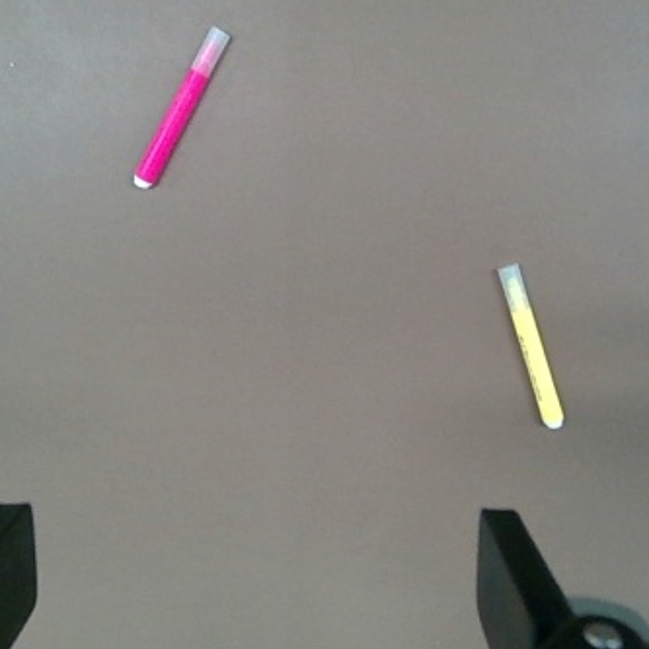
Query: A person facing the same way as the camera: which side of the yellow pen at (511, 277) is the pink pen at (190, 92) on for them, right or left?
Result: left
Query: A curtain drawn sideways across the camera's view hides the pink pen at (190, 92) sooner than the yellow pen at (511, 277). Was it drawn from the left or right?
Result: left
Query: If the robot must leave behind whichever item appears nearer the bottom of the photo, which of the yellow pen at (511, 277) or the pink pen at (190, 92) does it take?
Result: the pink pen
